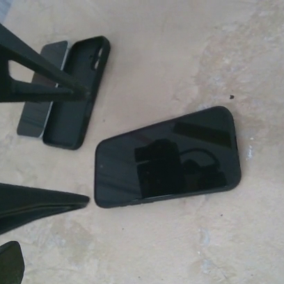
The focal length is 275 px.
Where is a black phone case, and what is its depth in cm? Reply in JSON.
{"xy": [65, 124], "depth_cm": 35.1}
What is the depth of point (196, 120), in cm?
24.8
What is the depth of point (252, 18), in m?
0.249
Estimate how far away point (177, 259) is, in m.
0.230
